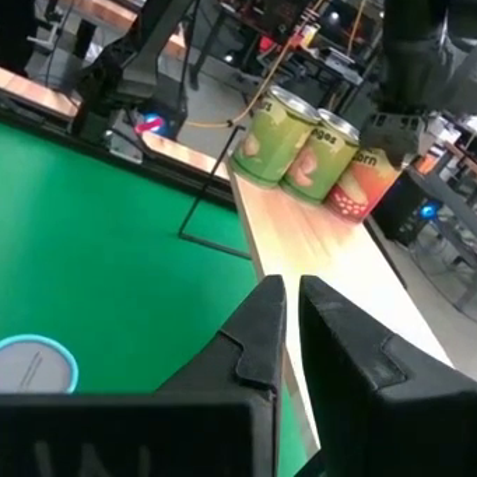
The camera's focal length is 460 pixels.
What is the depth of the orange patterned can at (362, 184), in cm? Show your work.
Actual size ≈ 5.7 cm
Edge pixels: (344, 171), (380, 198)
Apparent size = √((380 − 344)² + (198 − 171)²) = 45 px
Depth = focal length × actual size ÷ apparent size = 460 × 5.7 ÷ 45 = 58.3 cm
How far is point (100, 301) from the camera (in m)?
0.467
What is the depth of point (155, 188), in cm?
71.4
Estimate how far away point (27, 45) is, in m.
1.647
